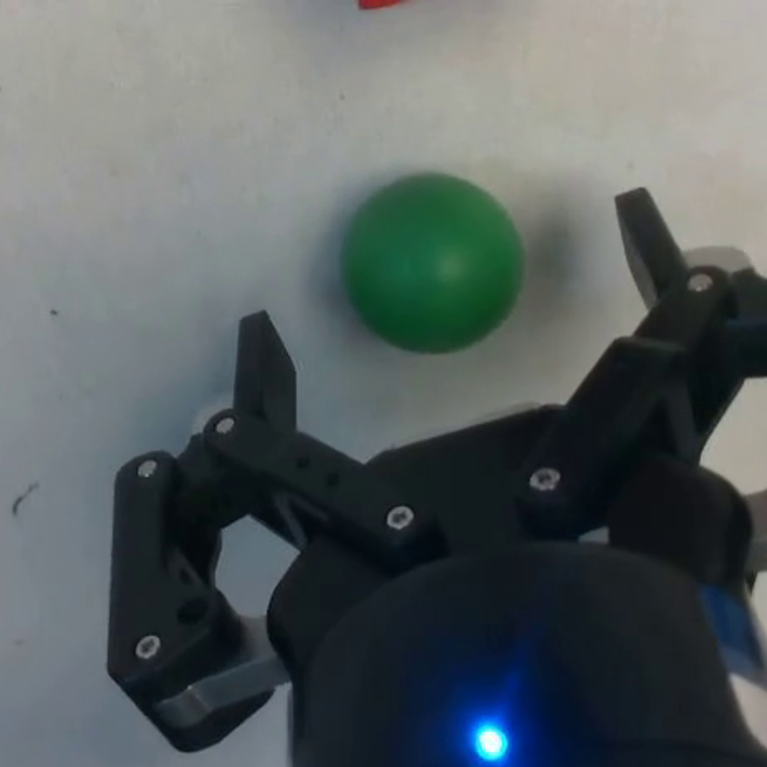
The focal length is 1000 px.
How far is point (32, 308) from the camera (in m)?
0.275
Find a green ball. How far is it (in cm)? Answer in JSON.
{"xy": [431, 249], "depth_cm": 23.1}
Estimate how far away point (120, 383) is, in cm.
29.1
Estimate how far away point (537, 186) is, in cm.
25.9
